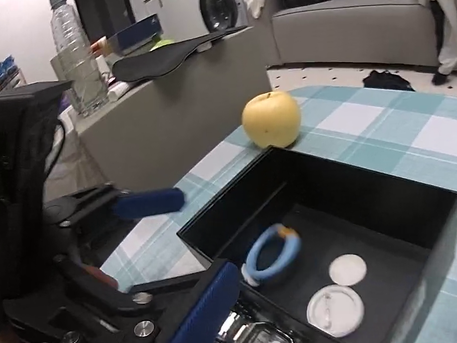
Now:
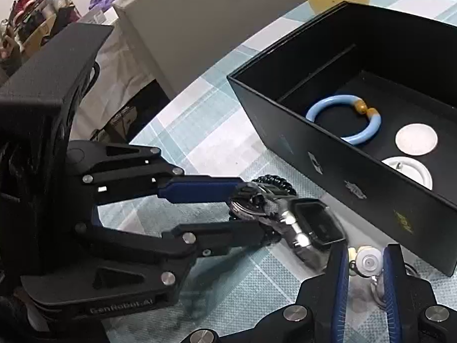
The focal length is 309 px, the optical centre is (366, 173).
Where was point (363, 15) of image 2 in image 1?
[289, 158]
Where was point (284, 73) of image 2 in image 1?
[226, 220]
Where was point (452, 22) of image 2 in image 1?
[378, 135]
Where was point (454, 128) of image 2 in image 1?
[381, 254]
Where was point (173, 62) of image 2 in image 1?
[129, 188]
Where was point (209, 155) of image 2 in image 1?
hidden
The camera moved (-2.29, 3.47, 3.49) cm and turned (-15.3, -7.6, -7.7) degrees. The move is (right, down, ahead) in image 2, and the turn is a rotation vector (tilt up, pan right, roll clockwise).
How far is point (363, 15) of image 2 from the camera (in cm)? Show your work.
Same point in image 1: (289, 158)
Lens distortion: too large to triangulate
Depth ≈ 22.1 cm
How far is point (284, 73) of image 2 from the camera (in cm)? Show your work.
Same point in image 1: (226, 220)
Lens distortion: too large to triangulate
Depth ≈ 21.6 cm
